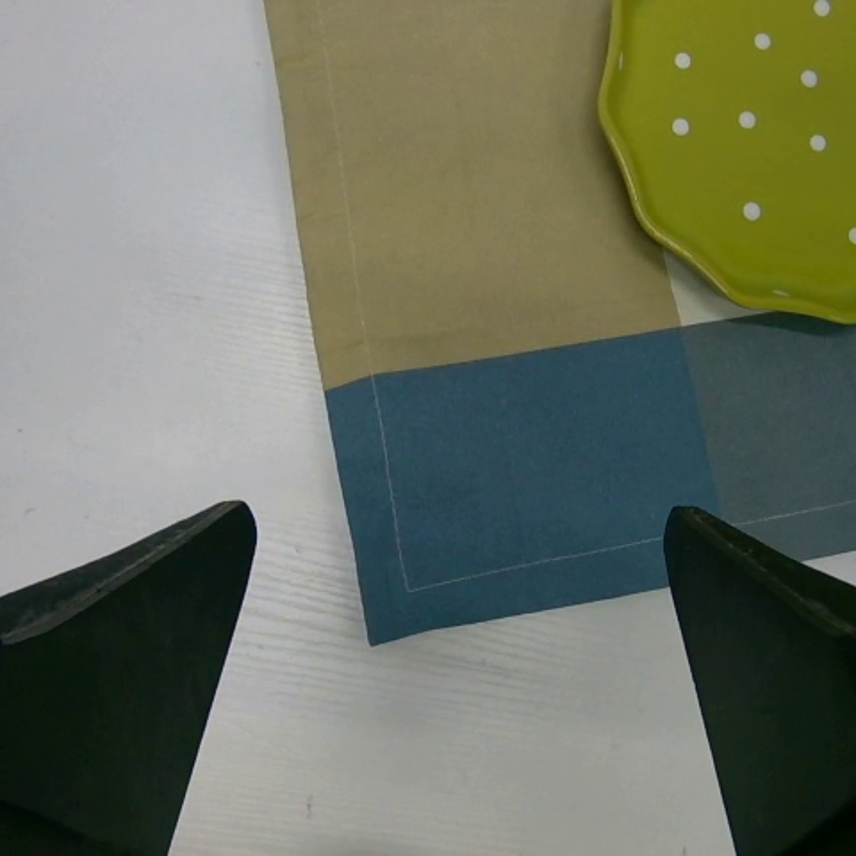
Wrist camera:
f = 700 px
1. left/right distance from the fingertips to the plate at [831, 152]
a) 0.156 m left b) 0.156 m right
b
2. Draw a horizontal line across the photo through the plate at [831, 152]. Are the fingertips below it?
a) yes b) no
a
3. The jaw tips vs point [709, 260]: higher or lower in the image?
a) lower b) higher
a
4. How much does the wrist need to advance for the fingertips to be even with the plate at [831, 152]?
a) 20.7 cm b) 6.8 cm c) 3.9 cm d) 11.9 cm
a
